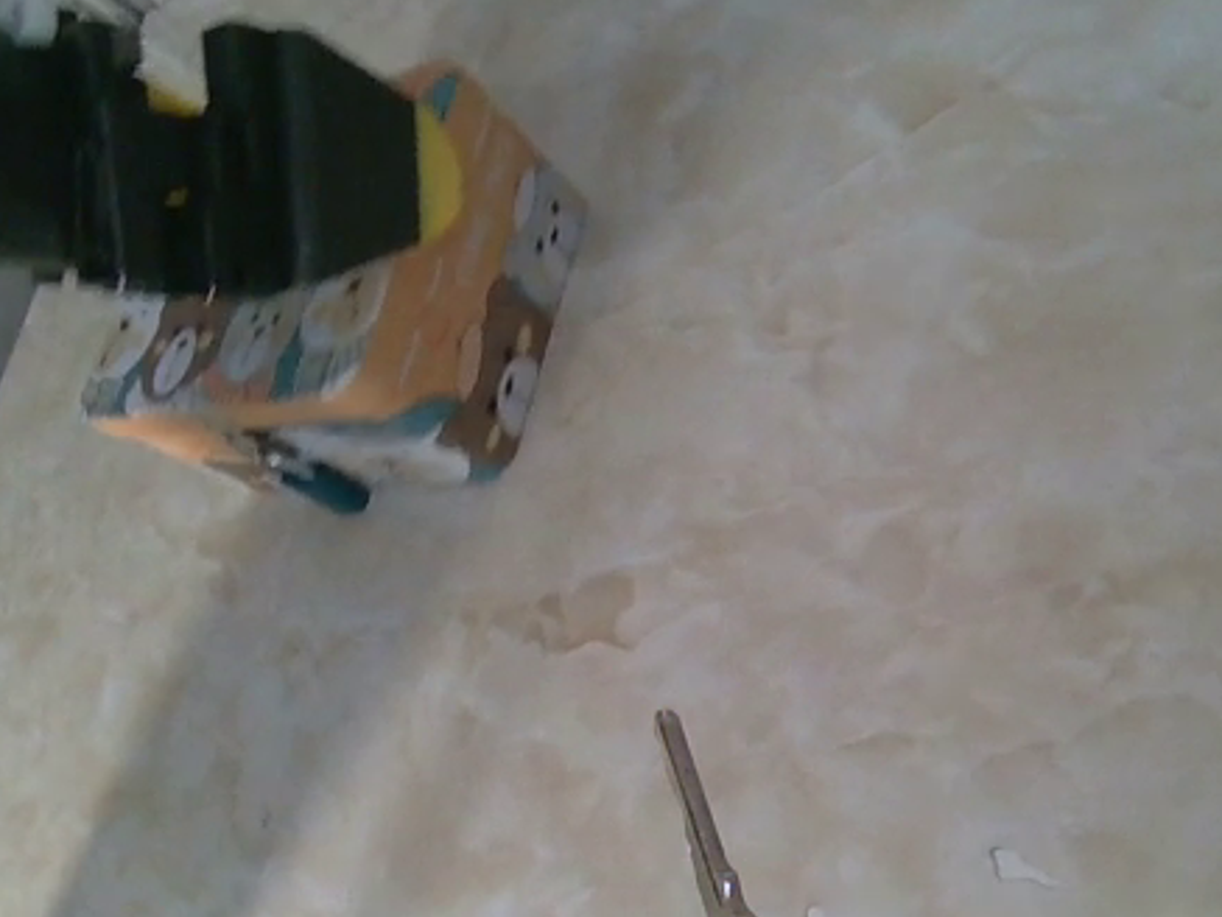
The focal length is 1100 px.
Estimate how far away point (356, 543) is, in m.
0.430
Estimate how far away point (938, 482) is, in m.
0.303
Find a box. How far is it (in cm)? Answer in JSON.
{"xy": [395, 370], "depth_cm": 34.3}
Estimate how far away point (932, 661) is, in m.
0.287
